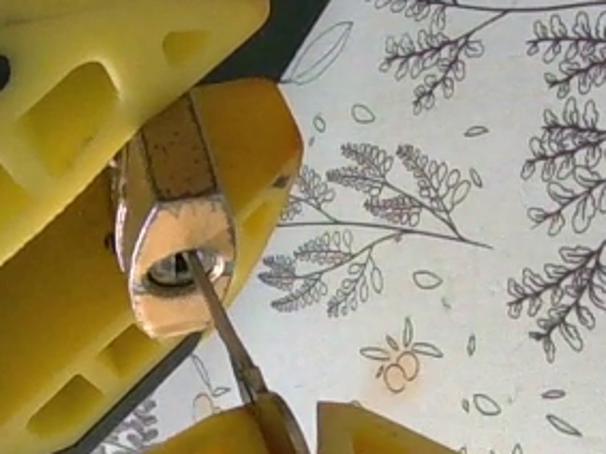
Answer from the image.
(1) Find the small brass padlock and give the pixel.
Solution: (168, 238)
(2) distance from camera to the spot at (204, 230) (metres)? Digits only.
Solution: 0.094
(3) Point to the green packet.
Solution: Can't see any green packet.
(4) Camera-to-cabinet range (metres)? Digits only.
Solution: No cabinet in this image.
